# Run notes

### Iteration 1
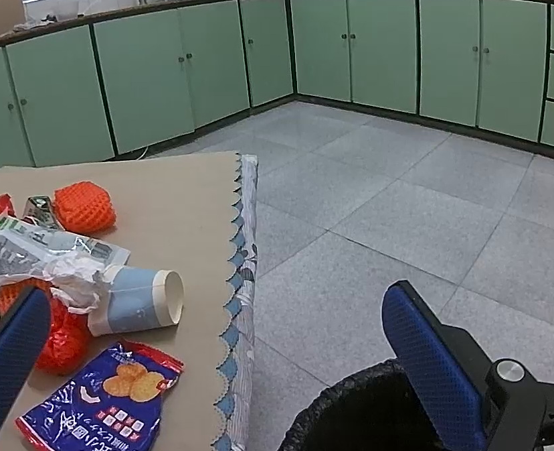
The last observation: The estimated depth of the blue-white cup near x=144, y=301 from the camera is 33 centimeters.

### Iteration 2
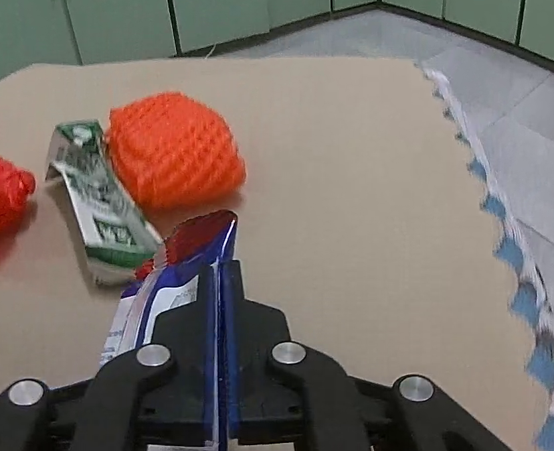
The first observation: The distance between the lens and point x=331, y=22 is 225 centimeters.
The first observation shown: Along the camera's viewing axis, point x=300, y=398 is 83 centimeters out.
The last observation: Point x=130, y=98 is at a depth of 37 centimeters.
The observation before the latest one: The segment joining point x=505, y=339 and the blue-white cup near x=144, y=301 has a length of 93 centimeters.
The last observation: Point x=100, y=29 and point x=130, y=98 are 125 centimeters apart.
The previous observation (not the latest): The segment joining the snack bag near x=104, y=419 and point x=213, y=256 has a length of 22 centimeters.
